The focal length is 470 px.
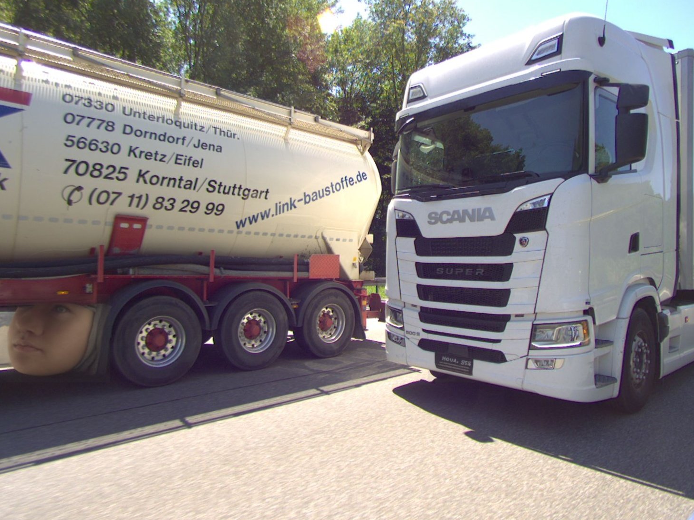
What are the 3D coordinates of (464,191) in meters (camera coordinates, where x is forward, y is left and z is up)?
(5.13, -1.27, 0.71)

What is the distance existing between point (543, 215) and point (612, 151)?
1.44 m

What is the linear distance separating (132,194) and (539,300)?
4529 millimetres

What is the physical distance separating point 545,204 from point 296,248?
12.9ft

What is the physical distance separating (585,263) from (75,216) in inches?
203

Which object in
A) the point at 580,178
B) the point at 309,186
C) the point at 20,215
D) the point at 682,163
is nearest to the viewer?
the point at 580,178

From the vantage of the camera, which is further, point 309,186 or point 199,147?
point 309,186

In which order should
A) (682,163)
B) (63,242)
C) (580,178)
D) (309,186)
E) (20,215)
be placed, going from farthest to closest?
(309,186) > (682,163) > (63,242) > (20,215) > (580,178)

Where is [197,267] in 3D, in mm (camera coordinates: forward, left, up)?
(5961, 1886, -92)

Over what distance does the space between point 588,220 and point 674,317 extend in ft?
6.56

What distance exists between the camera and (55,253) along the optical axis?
210 inches

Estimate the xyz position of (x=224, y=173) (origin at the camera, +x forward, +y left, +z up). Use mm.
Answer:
(6145, 1586, 1088)

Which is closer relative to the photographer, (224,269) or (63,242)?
(63,242)

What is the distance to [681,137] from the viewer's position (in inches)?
223

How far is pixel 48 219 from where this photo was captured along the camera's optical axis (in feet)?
16.3

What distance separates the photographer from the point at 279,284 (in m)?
6.75

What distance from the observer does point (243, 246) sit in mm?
6726

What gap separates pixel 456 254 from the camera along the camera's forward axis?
5286 mm

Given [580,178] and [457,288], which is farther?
[457,288]

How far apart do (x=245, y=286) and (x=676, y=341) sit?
548 centimetres

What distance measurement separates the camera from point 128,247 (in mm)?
5753

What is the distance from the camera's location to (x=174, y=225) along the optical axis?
218 inches

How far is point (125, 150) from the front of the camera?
530cm
